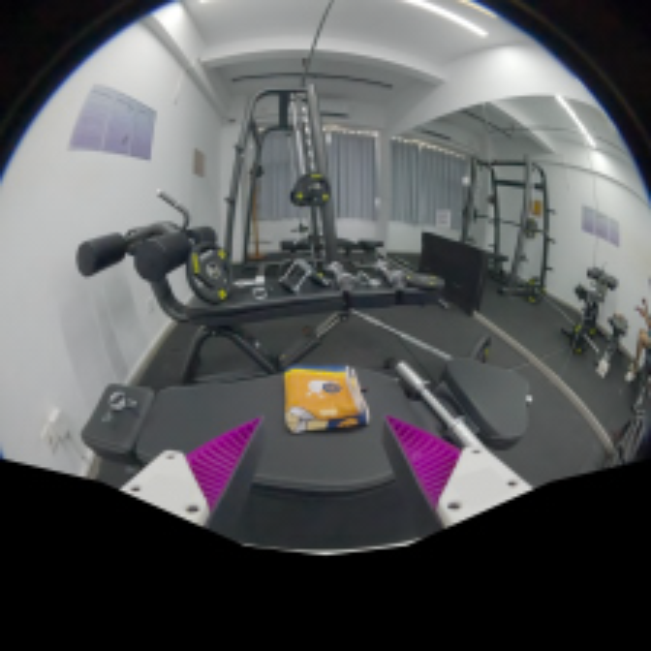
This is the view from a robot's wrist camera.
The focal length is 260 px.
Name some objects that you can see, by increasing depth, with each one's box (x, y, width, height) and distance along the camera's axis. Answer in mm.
black weight bench: [81, 369, 361, 180], 389 mm
black weight plate: [186, 241, 44, 64], 944 mm
wall poster: [436, 209, 17, 21], 2716 mm
gray curtain: [259, 131, 40, 90], 4199 mm
gray curtain: [326, 131, 52, 90], 4208 mm
gray curtain: [392, 140, 76, 90], 4534 mm

